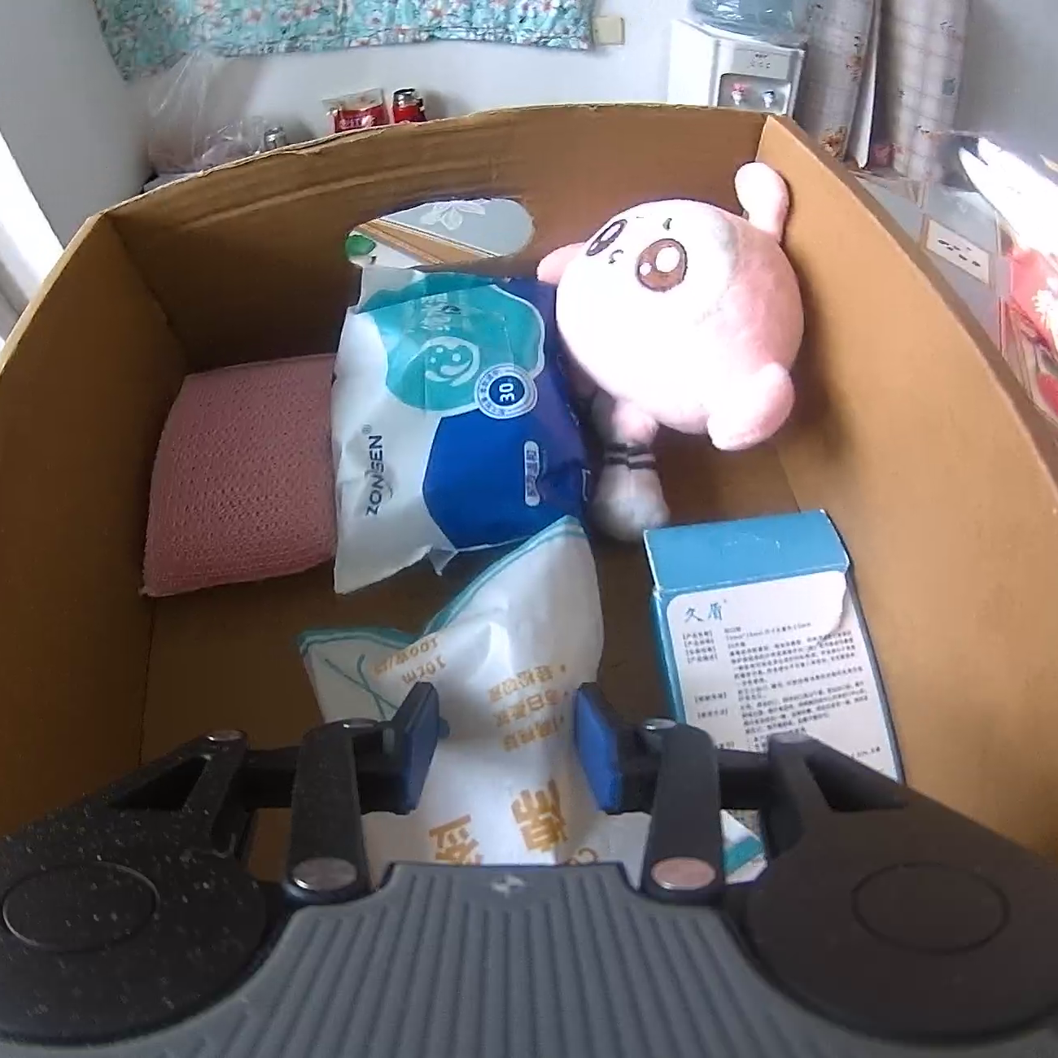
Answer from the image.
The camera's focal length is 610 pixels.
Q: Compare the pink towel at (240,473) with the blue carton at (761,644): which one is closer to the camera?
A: The blue carton is the nearer one.
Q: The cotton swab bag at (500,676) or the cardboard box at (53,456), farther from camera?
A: The cardboard box, by depth.
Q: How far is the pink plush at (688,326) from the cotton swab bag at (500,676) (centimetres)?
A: Best guess: 12.1 cm.
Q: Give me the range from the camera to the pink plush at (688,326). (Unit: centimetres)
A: The depth is 17.6 cm.
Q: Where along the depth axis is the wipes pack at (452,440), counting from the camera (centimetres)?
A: Its depth is about 19.4 cm.
